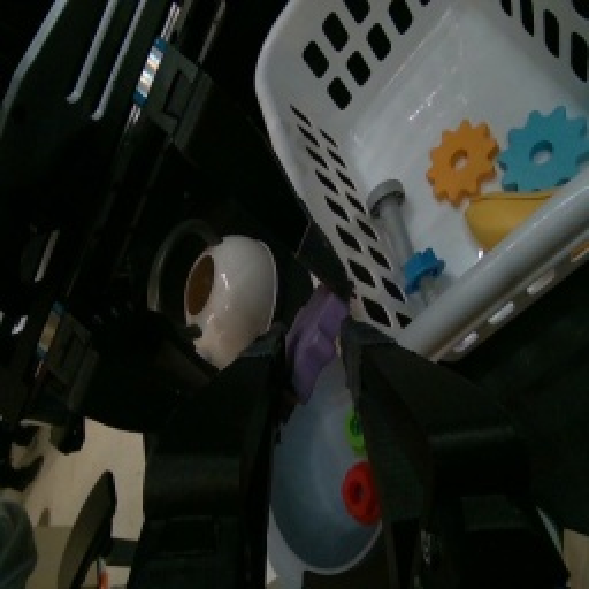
<question>Tell me if the surface at [334, 378] is nearer to the camera than 15 centimeters. (yes/no)</question>
<answer>no</answer>
<question>I'd like to know the distance between the surface at [348, 505] and the surface at [509, 403].</question>
<answer>12.0 centimeters</answer>
<question>Give me the range from the camera to the surface at [380, 141].</question>
<answer>32.9 centimeters</answer>
<question>Need the closer of the surface at [348, 505] and the surface at [509, 403] to the camera.</question>
<answer>the surface at [509, 403]</answer>
<question>Please tell me the depth of the surface at [557, 217] as seen from the camera.</question>
<answer>13.9 centimeters</answer>
